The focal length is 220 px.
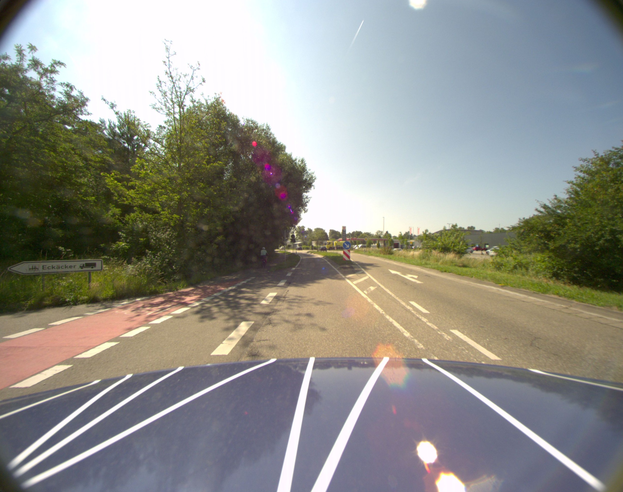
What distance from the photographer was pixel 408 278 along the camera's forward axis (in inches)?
434

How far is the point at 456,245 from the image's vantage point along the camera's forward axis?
21.9 metres

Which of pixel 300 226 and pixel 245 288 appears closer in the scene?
pixel 245 288

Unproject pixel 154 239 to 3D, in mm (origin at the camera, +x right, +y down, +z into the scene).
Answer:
(-8499, -453, 11730)

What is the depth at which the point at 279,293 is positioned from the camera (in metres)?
8.17

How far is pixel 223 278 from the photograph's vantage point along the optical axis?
502 inches

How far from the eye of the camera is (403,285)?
30.8ft

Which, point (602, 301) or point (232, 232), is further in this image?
point (232, 232)

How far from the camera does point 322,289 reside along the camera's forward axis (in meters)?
8.84

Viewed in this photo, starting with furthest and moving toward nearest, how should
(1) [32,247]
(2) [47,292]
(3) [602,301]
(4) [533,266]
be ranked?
(1) [32,247] → (4) [533,266] → (2) [47,292] → (3) [602,301]

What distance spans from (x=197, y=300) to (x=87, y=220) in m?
12.3

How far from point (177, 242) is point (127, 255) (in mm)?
2663

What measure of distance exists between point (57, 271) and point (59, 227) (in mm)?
10223

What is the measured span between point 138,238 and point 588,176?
20.4 m

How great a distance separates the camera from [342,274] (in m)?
13.2

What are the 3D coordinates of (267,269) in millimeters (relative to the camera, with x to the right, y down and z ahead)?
(-3712, 1721, 18049)

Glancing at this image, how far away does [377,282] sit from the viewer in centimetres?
1020

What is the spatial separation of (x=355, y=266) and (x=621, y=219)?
1245 centimetres

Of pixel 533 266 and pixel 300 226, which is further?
pixel 300 226

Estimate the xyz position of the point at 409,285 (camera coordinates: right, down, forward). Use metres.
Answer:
(4.10, 1.56, 9.29)

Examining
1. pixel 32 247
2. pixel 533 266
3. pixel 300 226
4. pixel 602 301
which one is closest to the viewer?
pixel 602 301

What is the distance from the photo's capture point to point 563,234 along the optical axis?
733 centimetres

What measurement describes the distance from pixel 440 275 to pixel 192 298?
10.9 meters
